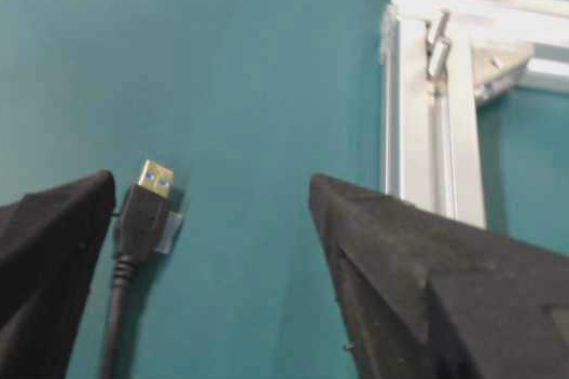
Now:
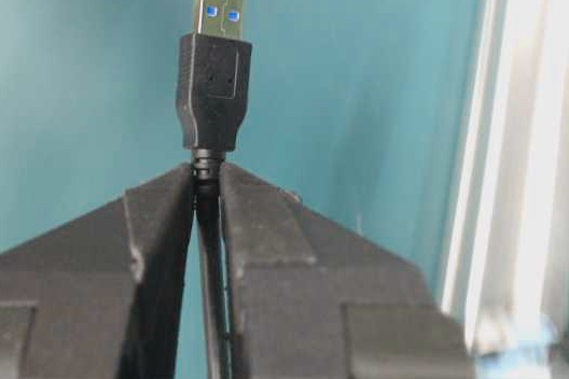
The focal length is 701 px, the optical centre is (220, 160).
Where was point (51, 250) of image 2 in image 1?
on the gripper
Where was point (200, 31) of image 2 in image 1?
moved
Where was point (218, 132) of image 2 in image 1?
moved
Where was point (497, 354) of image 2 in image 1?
out of view
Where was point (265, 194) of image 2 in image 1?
on the gripper
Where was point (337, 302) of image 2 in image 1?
on the gripper
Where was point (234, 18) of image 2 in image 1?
moved
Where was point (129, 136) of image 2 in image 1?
out of view
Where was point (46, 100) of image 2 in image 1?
out of view
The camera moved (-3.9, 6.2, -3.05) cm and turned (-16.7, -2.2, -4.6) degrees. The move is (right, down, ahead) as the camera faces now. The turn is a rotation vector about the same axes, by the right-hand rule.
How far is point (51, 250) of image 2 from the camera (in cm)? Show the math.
In image 1: it moves with the camera, so can't triangulate
Depth by eye ≈ 8.7 cm
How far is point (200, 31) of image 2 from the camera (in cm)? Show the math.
In image 1: it moved, so can't triangulate
Depth by eye ≈ 15.9 cm
